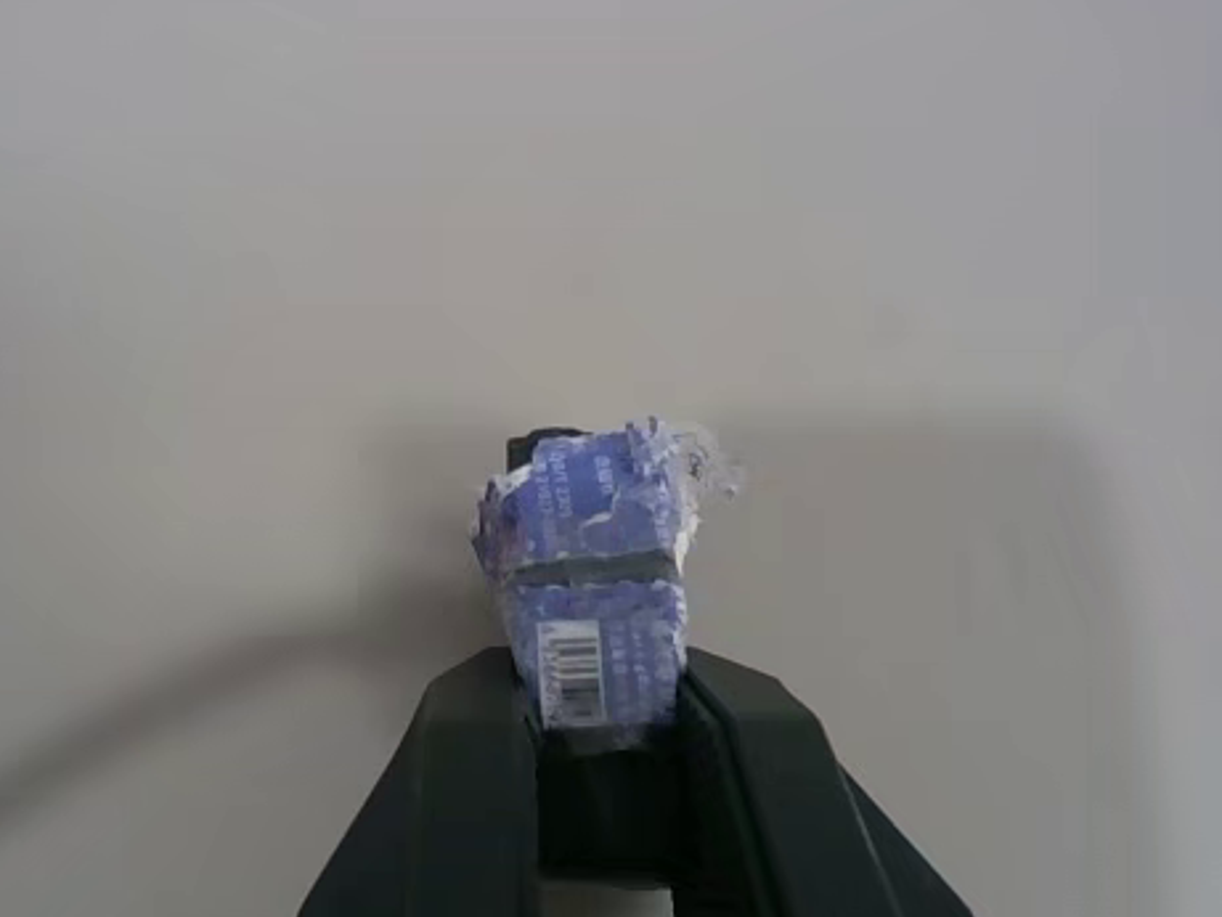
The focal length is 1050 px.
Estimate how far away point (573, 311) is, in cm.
11.7
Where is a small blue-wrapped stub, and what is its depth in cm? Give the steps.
Pixel: (584, 534)
Opposite edges: (545, 724), (626, 427)
Apparent size = √((626 − 545)² + (724 − 427)²) = 308 px
True size ≈ 2.7 cm
Depth = focal length × true size ÷ apparent size = 1050 × 2.7 ÷ 308 = 9.2 cm
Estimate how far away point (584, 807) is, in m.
0.086
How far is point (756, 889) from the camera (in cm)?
6.6
